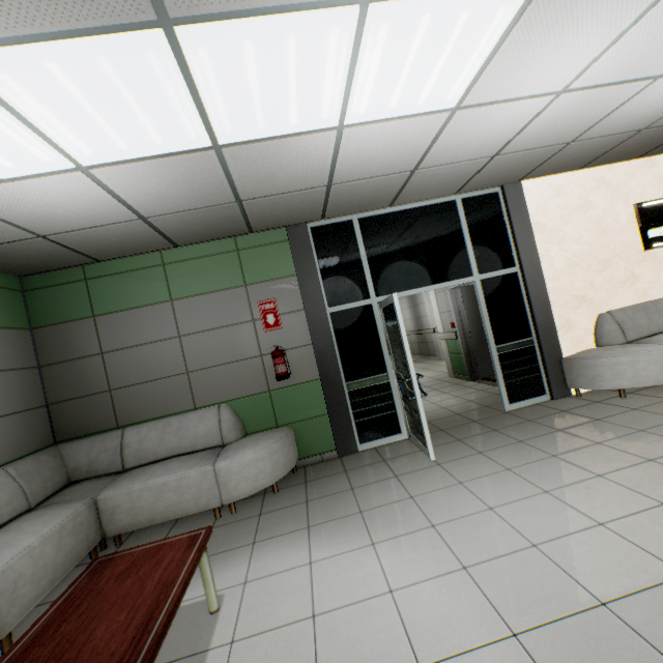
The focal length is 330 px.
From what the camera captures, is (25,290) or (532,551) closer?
(532,551)

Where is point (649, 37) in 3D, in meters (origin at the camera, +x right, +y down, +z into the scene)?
(2.36, -2.18, 2.46)

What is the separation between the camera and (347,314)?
4.74m

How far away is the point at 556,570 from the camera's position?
6.47 feet

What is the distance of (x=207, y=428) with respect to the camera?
4.18 meters

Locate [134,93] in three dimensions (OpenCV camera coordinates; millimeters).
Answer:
(-1152, -1388, 1936)

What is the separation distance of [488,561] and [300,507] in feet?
6.18

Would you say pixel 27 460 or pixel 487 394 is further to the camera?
pixel 487 394

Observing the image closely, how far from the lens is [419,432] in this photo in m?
4.12

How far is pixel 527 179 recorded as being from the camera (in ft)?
16.3

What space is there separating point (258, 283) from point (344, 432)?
2.39 metres

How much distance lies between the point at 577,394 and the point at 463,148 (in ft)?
12.5

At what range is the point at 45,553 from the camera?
2.71 meters

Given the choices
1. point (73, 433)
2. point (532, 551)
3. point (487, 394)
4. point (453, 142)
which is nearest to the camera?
point (532, 551)

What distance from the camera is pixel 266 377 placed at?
180 inches

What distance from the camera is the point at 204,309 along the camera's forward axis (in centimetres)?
451

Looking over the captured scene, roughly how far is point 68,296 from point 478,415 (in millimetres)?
5932

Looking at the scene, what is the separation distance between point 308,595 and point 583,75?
4.51 metres

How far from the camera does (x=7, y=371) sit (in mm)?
3787

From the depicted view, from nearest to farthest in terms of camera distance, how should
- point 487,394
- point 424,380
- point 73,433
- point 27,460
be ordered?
point 27,460 < point 73,433 < point 487,394 < point 424,380

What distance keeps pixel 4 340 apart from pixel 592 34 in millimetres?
6189

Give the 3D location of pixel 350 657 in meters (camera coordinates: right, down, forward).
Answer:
(0.10, 1.70, 1.73)

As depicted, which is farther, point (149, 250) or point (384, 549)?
point (149, 250)
